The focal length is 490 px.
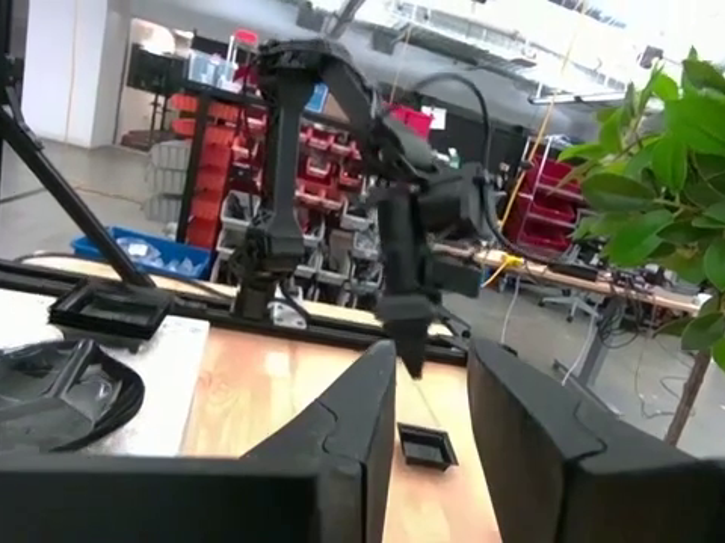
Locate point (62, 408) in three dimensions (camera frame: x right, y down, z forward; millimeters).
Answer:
(-133, 61, 220)

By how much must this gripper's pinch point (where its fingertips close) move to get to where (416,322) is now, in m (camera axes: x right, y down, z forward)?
(0.042, 0.034, 0.402)

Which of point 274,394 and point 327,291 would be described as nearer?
point 274,394

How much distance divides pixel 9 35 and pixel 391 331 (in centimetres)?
54.4

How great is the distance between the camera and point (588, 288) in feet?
8.644

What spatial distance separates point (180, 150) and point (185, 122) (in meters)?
0.152

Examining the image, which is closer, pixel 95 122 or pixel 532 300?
pixel 95 122

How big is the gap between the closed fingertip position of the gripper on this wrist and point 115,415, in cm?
17.9

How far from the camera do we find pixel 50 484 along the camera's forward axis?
0.113 ft

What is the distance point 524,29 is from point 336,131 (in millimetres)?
3149

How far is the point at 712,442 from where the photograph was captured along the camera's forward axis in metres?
2.849

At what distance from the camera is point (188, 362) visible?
338 mm

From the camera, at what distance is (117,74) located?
14.370 ft

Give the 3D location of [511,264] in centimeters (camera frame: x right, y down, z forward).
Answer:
(78.2, -3.5, 253.1)

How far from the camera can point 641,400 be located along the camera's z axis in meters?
3.214

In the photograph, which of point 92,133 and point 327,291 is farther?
point 92,133

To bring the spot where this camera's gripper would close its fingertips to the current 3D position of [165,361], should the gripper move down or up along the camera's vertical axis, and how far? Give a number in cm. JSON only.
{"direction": "down", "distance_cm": 4.1}

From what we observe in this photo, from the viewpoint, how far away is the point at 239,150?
249.8 cm

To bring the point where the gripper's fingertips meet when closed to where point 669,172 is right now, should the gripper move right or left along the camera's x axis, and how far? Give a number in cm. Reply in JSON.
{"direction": "right", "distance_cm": 17.0}

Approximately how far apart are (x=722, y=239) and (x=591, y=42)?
493.7 centimetres

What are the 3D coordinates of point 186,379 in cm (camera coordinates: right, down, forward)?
(-11.3, 7.0, 31.8)

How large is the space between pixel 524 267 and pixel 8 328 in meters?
2.472

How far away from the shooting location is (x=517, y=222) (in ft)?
14.048

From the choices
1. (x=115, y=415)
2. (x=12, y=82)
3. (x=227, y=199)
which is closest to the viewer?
(x=115, y=415)

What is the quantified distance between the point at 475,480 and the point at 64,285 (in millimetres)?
599

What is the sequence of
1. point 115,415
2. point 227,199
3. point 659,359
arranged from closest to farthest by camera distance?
point 115,415, point 227,199, point 659,359

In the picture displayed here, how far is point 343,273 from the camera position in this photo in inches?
98.77
